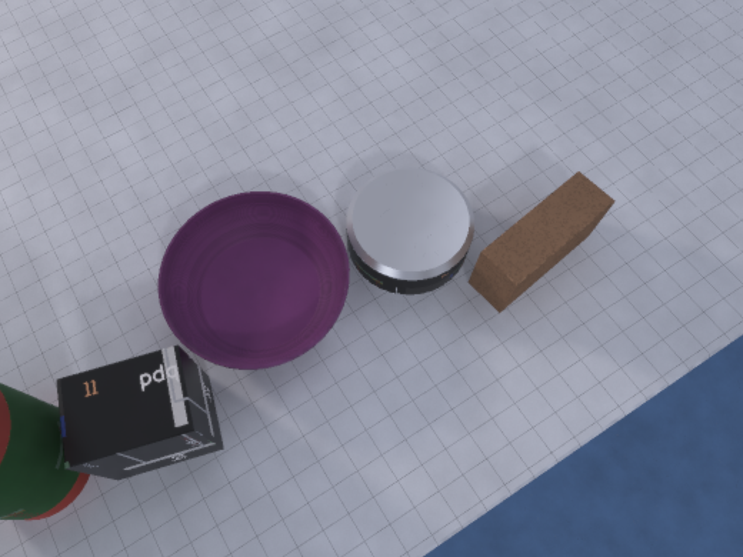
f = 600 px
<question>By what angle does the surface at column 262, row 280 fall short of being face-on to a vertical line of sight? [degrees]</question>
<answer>0</answer>
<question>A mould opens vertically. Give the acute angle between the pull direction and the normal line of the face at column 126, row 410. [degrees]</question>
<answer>0</answer>
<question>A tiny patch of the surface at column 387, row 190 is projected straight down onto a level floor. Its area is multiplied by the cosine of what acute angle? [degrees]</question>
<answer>0</answer>
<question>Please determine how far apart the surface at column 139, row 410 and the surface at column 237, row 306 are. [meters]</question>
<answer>0.11</answer>
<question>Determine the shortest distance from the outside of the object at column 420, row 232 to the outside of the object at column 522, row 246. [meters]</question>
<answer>0.01</answer>
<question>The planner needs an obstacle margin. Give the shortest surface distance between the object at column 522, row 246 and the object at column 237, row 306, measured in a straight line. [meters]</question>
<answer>0.08</answer>
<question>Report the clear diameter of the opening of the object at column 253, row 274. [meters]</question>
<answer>0.12</answer>
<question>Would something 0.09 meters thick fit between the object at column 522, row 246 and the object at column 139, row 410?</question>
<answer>yes</answer>
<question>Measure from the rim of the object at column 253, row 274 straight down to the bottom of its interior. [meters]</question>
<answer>0.03</answer>
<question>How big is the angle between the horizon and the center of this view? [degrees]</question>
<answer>67</answer>
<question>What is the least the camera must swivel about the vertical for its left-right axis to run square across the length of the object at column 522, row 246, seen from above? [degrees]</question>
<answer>47</answer>
